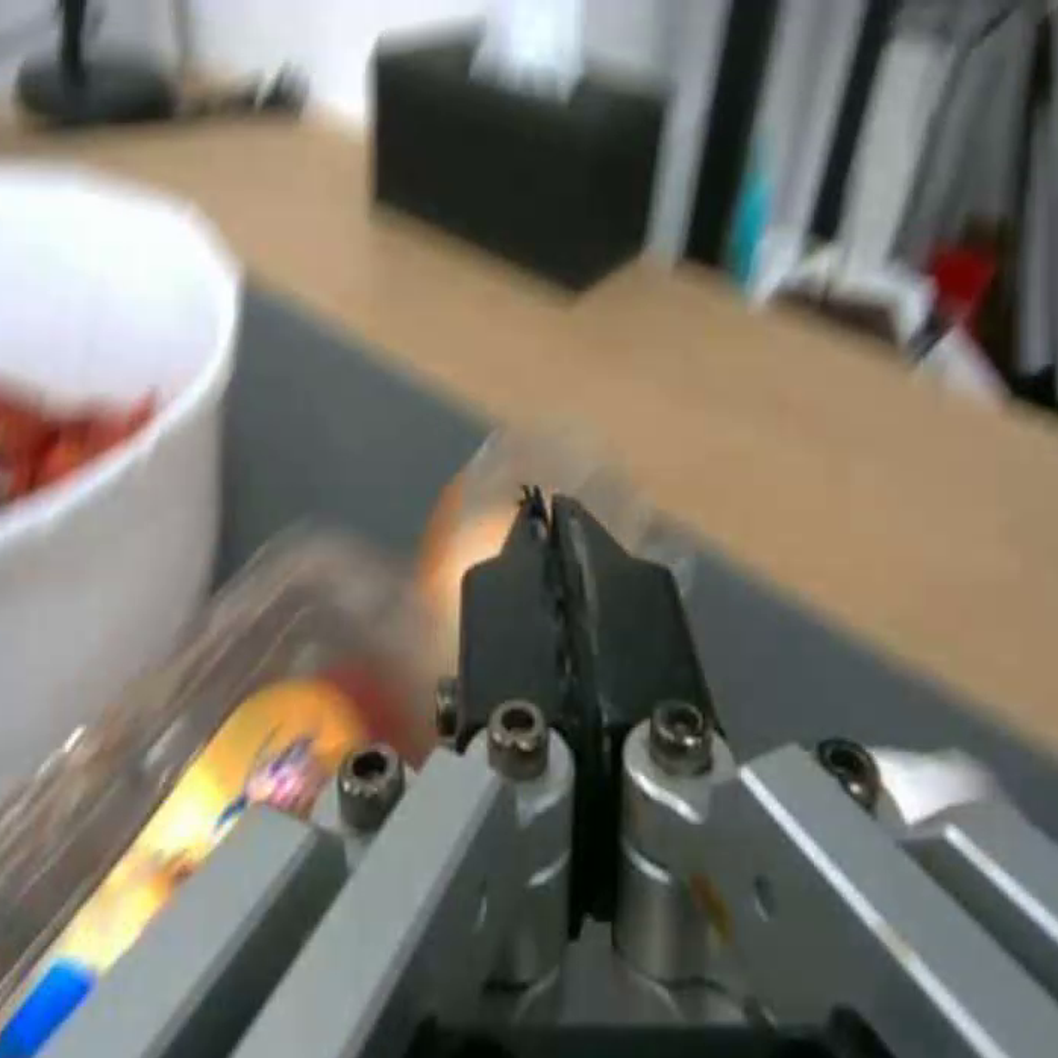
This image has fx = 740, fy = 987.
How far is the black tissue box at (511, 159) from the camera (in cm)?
58.2
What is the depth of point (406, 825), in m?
0.074
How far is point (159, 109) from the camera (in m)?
0.692
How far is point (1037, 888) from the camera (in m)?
0.066
